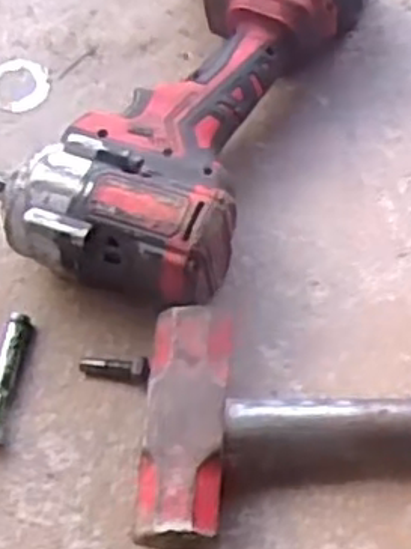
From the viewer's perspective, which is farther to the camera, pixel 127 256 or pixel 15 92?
pixel 15 92

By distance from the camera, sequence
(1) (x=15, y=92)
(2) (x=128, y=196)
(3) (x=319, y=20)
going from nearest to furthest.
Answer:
1. (2) (x=128, y=196)
2. (3) (x=319, y=20)
3. (1) (x=15, y=92)

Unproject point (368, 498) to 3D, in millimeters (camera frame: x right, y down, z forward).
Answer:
(81, 109, 441)

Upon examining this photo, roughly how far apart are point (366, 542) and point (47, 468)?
0.530 feet

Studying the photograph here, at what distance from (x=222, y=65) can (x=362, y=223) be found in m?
0.123

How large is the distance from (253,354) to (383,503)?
0.329ft

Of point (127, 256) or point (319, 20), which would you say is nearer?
point (127, 256)

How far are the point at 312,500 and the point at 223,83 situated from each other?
0.749 feet

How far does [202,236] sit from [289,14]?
0.152 metres

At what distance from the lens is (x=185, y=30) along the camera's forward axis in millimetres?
564

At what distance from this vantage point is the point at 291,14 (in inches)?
19.28

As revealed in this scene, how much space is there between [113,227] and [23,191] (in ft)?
0.171

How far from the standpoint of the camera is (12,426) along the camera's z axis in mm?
477

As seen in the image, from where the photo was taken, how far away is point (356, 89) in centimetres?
53.4

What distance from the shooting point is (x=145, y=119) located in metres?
0.483

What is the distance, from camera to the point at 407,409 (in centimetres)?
42.9

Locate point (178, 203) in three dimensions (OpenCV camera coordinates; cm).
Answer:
(-1.3, -3.6, 43.9)

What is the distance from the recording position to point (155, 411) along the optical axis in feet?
1.422

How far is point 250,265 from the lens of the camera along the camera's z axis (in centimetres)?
49.6

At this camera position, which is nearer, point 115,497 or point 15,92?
point 115,497

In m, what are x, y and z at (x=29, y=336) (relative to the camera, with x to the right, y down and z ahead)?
(-0.092, 0.031, 0.492)

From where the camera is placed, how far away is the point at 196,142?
474 millimetres

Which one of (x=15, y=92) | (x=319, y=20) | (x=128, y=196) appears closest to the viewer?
(x=128, y=196)
